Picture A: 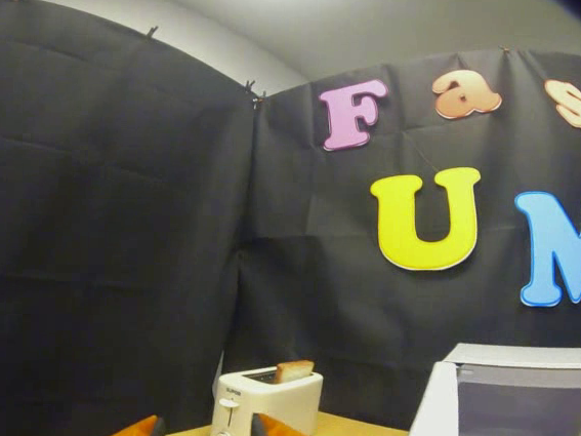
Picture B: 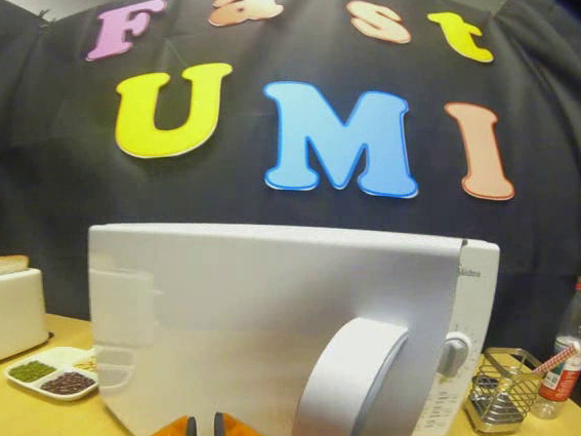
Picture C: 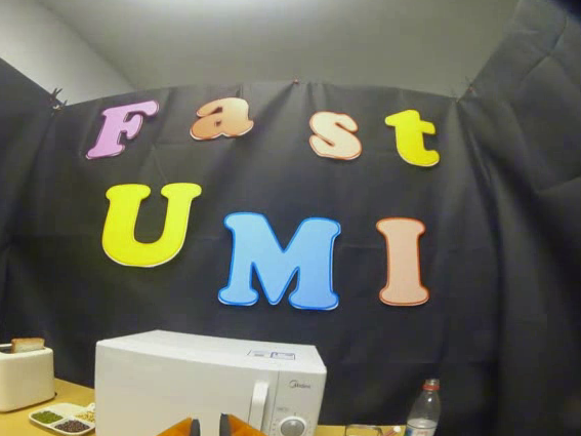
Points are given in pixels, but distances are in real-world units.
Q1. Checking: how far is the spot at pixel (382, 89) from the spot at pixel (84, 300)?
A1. 146.2 cm

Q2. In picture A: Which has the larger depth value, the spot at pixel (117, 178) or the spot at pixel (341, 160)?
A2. the spot at pixel (341, 160)

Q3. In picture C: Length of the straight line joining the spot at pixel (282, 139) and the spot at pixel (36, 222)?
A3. 96.7 cm

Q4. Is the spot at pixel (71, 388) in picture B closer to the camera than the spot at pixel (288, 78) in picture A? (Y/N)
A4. Y

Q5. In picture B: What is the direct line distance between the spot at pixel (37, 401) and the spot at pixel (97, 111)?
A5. 82.8 cm

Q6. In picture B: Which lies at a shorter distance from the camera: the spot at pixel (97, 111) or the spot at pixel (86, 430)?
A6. the spot at pixel (86, 430)

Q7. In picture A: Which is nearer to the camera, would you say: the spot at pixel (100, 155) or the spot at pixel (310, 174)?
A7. the spot at pixel (100, 155)

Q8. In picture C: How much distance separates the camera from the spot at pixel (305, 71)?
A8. 251.7 cm

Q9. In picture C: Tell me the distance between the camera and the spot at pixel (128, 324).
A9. 85.0 cm

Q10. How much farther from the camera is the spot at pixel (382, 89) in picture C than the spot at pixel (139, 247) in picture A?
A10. 46.9 cm

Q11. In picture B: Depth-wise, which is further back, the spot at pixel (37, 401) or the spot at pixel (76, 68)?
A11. the spot at pixel (76, 68)

